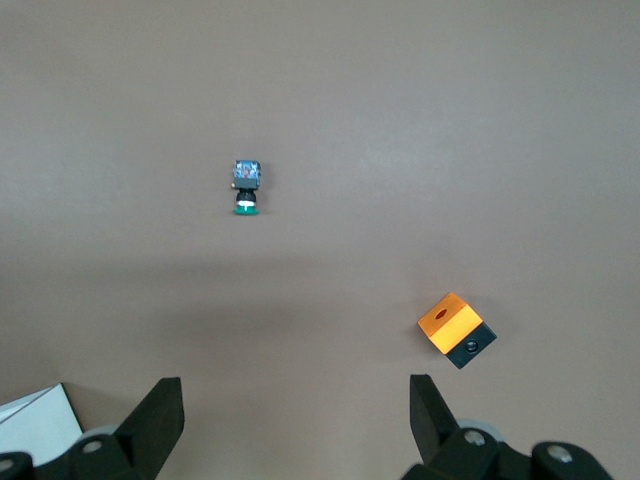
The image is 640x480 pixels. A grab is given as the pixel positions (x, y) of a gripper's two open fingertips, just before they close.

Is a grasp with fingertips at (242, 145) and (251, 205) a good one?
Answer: No

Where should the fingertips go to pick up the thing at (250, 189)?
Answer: [[229, 186], [267, 188]]

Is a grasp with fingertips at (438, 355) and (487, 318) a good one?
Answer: Yes

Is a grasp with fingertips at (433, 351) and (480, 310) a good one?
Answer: Yes

